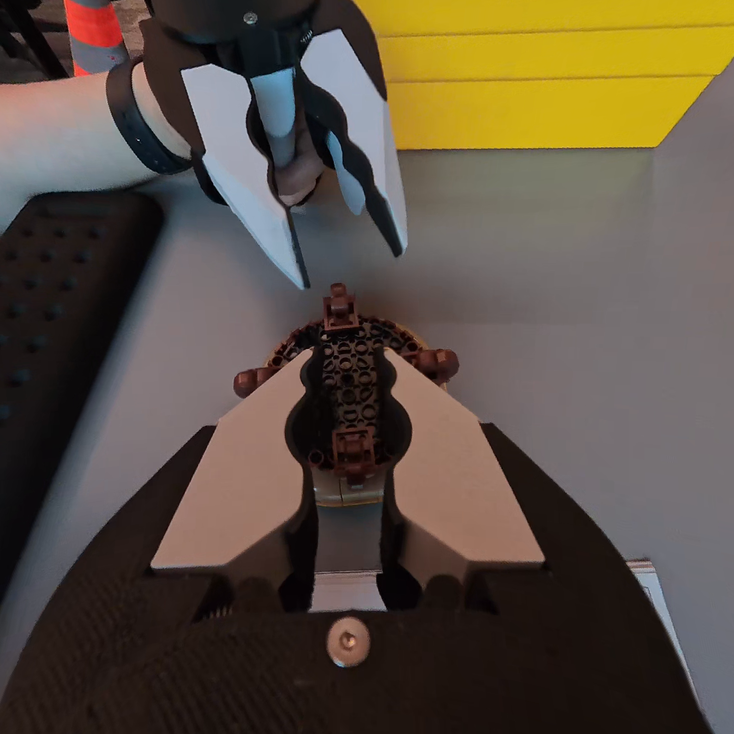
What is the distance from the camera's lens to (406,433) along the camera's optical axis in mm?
94

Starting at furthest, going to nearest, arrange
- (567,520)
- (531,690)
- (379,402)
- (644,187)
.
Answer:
(644,187), (379,402), (567,520), (531,690)

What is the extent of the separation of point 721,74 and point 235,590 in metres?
0.526

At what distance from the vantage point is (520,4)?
0.729 feet

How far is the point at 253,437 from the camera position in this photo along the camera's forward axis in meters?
0.089

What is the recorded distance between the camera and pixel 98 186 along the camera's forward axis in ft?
0.883

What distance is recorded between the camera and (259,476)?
0.078 m

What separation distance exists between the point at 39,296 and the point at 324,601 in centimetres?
23.7

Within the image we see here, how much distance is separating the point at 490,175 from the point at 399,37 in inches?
4.29

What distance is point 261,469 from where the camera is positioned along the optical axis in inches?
3.16

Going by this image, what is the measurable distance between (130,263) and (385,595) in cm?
25.1

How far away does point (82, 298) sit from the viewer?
0.717 feet

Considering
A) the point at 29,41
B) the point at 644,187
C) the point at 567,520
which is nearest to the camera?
the point at 567,520

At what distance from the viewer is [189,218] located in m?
0.279

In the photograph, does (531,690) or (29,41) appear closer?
(531,690)

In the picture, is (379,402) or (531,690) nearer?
(531,690)

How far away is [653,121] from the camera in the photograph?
283 millimetres

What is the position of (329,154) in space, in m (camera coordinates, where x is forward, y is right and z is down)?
(0.202, -0.020, -0.112)

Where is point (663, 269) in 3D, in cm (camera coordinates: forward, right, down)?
(24.8, 18.9, -6.1)

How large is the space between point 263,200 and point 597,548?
0.150 metres

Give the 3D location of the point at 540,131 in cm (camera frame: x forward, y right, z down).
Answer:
(29.2, 13.0, -17.5)
